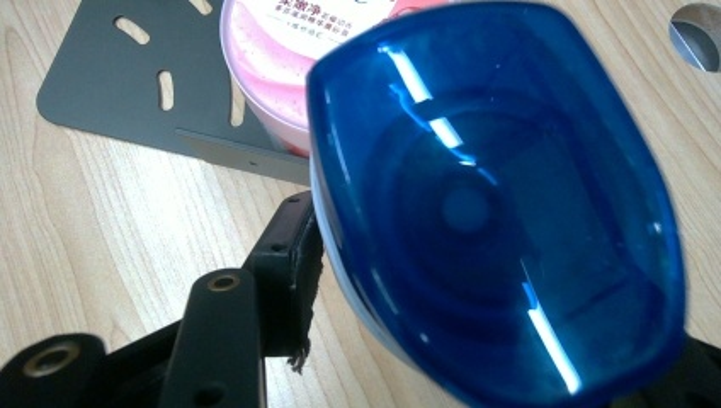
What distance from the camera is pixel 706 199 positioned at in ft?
0.693

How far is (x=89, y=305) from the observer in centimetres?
18.6

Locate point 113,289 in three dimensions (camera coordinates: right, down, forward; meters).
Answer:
(-0.127, 0.044, 0.188)

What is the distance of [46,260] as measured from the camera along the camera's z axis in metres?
0.190

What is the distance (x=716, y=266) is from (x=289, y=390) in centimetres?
24.0

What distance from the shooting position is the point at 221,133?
20.5 centimetres

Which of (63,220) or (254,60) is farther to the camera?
(63,220)

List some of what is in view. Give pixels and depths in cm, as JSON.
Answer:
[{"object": "jar", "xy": [264, 51], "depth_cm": 14.0}]

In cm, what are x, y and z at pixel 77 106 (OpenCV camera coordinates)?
(-15.8, -5.4, 20.5)

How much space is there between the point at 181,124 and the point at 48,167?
74 mm

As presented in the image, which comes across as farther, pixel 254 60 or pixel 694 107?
pixel 694 107

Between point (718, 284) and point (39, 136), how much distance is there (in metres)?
0.382

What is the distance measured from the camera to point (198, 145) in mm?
174

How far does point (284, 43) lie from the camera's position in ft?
0.461

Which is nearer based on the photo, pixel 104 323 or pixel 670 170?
pixel 104 323

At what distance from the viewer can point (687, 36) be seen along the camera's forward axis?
0.241 m

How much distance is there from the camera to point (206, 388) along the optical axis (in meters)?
0.049

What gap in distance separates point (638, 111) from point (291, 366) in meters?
0.247
